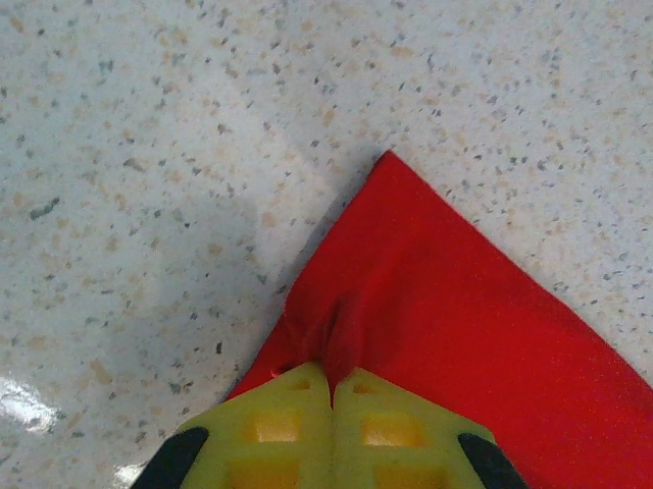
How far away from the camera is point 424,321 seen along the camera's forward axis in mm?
131

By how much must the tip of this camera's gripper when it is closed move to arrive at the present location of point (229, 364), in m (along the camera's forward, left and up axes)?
(0.021, 0.029, 0.000)

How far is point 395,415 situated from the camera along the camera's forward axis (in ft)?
0.23

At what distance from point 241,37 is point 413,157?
63 mm

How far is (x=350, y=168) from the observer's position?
0.12 metres

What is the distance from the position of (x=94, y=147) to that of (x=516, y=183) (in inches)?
5.26

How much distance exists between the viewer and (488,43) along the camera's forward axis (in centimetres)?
13.5

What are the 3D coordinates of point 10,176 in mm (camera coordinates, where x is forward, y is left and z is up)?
(98, 79, 17)

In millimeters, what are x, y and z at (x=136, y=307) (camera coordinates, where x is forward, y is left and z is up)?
(107, 51, -17)

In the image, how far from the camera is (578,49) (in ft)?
0.48

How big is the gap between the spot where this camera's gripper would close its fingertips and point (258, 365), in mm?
30

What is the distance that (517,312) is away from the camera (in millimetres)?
139

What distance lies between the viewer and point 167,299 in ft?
0.36

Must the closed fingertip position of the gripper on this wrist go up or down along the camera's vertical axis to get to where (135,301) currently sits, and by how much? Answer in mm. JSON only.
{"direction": "up", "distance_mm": 19}

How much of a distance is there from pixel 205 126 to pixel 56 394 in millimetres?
81

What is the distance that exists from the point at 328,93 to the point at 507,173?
69 millimetres

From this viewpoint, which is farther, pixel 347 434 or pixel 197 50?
pixel 197 50

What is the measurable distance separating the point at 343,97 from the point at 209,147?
0.04 meters

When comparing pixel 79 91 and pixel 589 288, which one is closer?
pixel 79 91

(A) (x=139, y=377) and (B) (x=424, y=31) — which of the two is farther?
(B) (x=424, y=31)

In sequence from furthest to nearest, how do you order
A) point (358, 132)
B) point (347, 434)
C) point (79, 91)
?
point (358, 132) → point (79, 91) → point (347, 434)

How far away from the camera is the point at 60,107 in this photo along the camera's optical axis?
0.329 feet

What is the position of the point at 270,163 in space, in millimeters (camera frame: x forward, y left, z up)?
(116, 16, 23)

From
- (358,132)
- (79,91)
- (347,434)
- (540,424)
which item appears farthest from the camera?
(540,424)

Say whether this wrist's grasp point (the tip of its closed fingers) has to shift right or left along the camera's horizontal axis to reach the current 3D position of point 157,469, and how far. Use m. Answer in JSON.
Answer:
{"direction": "left", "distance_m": 0.025}

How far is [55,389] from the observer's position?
10.2 centimetres

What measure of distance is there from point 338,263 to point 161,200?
0.174ft
